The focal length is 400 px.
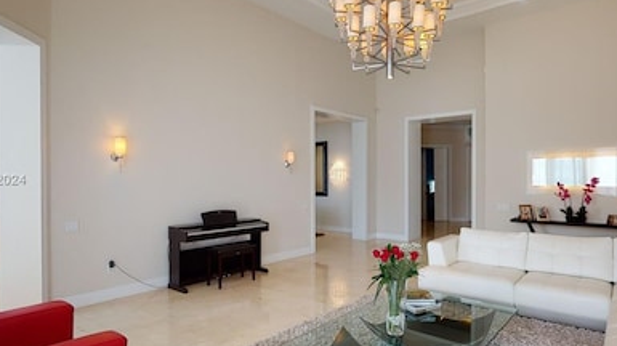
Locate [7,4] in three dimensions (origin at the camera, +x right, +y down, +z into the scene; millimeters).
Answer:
(-2449, -1381, 3439)

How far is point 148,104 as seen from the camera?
4825mm

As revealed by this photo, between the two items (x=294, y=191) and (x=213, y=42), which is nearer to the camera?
(x=213, y=42)

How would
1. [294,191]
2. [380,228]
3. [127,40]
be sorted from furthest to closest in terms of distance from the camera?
[380,228]
[294,191]
[127,40]

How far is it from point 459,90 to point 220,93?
14.6 ft

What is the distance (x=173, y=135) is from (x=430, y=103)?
196 inches

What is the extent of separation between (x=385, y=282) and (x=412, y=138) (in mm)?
5993

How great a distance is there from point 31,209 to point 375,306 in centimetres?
328

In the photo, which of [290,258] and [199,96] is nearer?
[199,96]

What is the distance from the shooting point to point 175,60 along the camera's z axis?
5.08 metres

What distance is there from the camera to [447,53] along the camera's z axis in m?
7.43

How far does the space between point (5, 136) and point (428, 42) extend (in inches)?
160

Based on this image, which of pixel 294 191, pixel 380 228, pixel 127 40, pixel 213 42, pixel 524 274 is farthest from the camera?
pixel 380 228

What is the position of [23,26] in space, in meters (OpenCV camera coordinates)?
(-2.45, -1.26, 3.62)

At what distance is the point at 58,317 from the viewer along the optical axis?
7.47 feet

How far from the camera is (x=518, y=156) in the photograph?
19.6ft

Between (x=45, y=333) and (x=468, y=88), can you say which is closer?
(x=45, y=333)

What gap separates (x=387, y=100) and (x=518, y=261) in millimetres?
5071

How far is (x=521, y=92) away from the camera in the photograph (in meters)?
5.97

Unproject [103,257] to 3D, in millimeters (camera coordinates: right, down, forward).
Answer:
(-2200, 916, 4420)

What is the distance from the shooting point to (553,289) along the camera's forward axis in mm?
3224

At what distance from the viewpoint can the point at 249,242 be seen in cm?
540

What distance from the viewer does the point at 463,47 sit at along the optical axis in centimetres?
723
